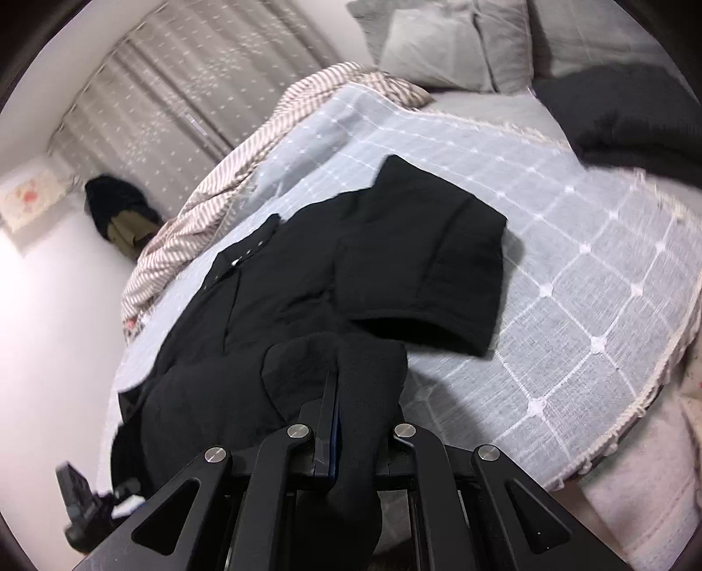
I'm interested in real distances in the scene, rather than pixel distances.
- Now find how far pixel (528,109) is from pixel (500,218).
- Roughly 40.5 cm.
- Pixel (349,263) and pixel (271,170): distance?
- Roughly 64.0 cm.
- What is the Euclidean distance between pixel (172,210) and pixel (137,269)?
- Roughly 131.4 cm.
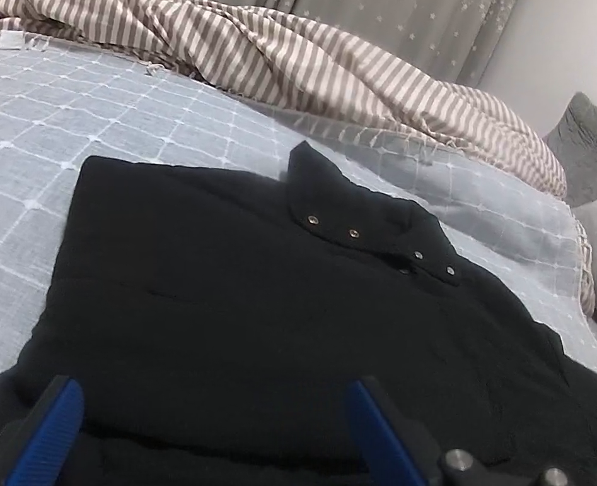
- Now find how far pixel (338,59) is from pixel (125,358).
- Roughly 67.7 cm.
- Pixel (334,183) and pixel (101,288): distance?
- Roughly 31.0 cm.
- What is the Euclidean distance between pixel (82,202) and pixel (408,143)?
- Roughly 57.6 cm.
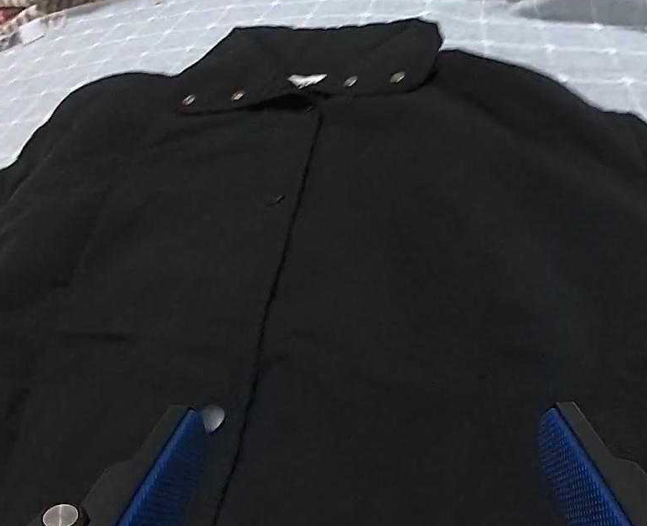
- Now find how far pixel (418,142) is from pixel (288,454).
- Roughly 22.3 cm.
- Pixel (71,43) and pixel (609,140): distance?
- Roughly 75.4 cm.
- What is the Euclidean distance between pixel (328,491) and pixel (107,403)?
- Roughly 12.3 cm.
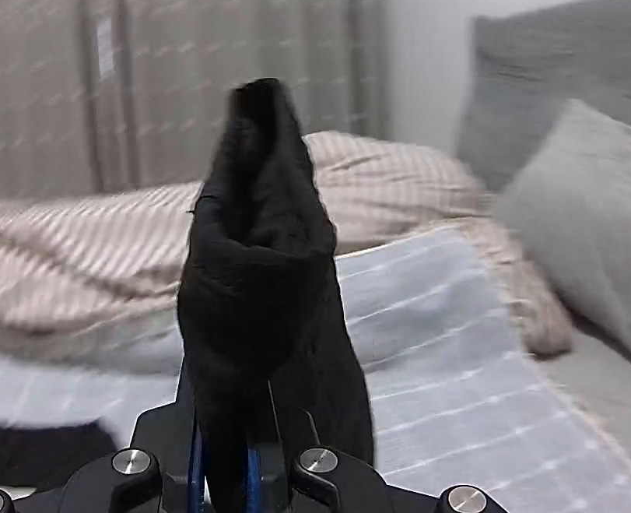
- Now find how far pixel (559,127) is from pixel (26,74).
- Roughly 198.9 cm.
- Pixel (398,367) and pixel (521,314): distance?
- Roughly 20.3 cm.
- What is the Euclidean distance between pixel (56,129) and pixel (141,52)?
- Roughly 50.3 cm.
